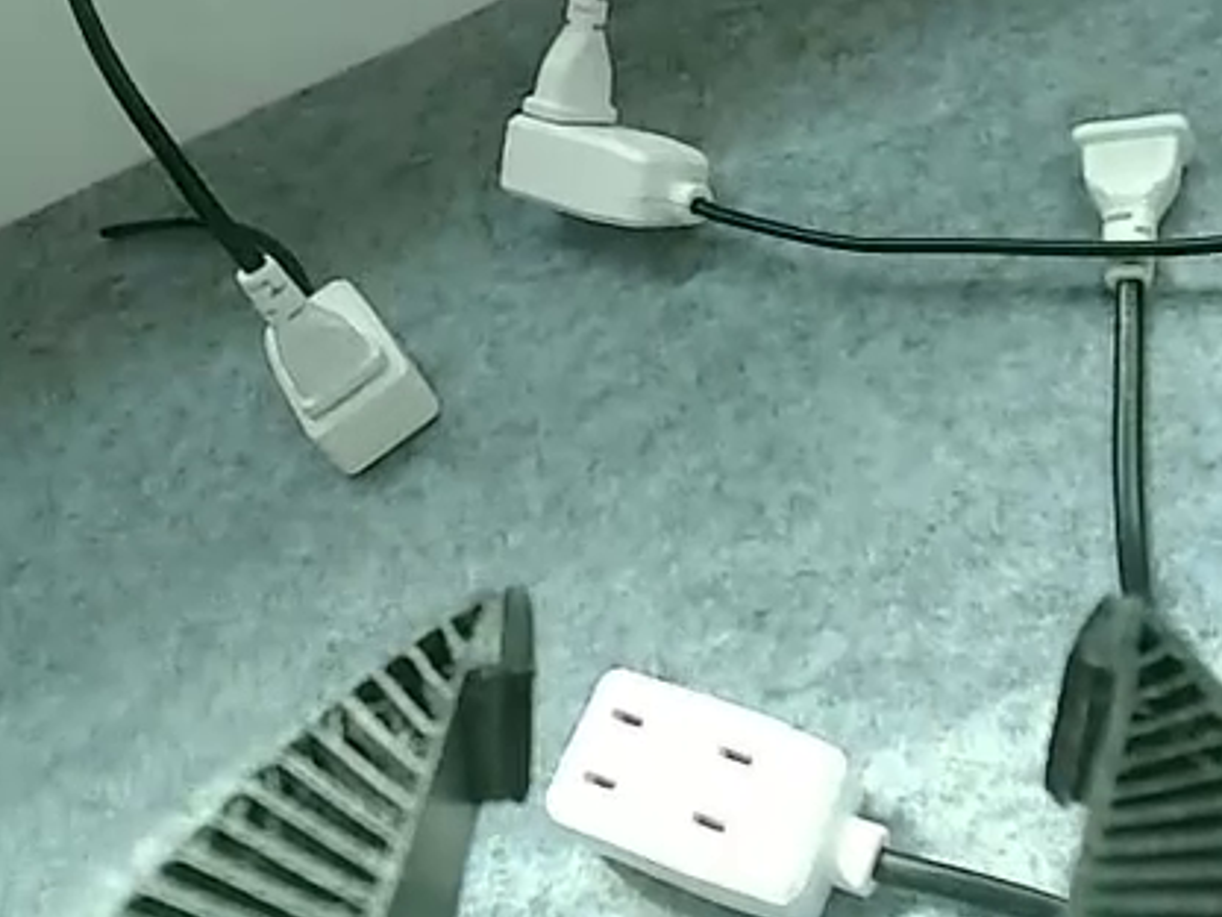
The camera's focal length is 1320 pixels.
Can I get the width of the outlet block? Give it in inches.
1.2 inches.
how far the loose plug seen at (1132, 166) from the outlet block seen at (703, 792)
Give it in inches.
6.1 inches.
How do the white adapter and the outlet block compare, which is closer to the camera?
The outlet block.
From end to end, how long is the outlet block? Give it in inches.
2.0 inches.
